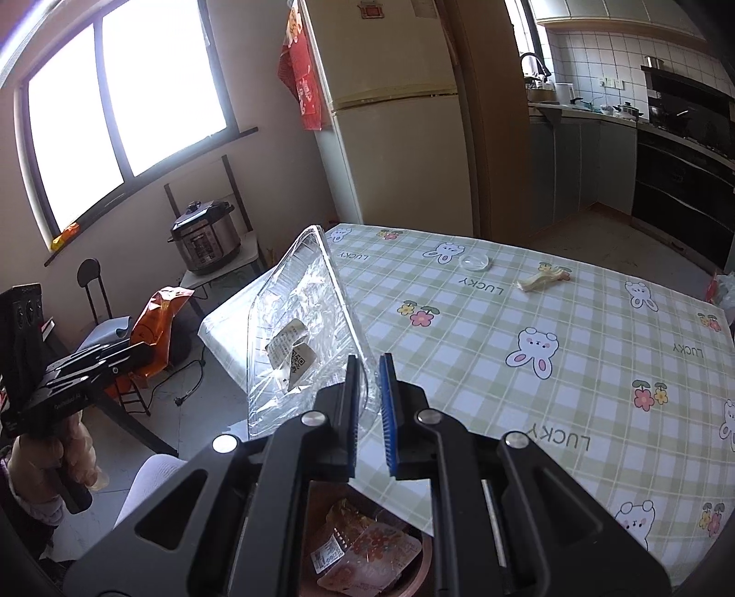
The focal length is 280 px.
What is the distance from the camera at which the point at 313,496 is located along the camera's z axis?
38.7 cm

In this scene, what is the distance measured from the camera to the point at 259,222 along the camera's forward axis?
1.39m

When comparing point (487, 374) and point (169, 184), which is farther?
point (169, 184)

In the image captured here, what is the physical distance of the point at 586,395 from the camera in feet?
0.93

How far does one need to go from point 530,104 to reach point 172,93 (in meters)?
1.81

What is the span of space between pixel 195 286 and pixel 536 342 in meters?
1.17

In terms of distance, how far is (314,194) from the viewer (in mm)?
1440

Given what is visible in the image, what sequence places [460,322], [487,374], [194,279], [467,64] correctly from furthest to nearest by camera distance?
[194,279]
[467,64]
[460,322]
[487,374]

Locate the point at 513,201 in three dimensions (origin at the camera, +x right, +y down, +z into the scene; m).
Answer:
(0.646, -0.410, 1.085)

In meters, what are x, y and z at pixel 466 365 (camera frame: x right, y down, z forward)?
(0.145, 0.104, 0.391)

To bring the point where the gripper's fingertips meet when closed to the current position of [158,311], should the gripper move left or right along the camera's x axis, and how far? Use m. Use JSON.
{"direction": "left", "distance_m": 0.190}

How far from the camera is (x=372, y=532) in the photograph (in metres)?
0.32

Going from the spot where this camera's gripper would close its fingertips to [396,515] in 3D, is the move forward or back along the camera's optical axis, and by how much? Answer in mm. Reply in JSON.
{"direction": "forward", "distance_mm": 118}

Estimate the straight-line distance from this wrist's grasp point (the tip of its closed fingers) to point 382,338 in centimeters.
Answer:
35.2

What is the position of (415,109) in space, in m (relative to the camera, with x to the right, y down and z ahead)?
(0.160, -0.611, 0.784)

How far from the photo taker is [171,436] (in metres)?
0.91

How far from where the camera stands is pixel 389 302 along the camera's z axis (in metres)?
0.55

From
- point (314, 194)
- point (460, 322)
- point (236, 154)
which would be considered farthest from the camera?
point (314, 194)

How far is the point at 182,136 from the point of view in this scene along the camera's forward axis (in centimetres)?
110.6

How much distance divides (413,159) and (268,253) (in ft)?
3.03

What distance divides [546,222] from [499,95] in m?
0.90

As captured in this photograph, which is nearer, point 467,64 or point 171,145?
point 467,64

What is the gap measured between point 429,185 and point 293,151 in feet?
2.49

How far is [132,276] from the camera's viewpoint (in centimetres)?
117.1

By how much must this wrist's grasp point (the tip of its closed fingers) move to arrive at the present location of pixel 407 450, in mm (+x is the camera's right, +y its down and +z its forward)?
(10, 7, -59)

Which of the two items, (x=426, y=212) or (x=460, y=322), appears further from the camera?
(x=426, y=212)
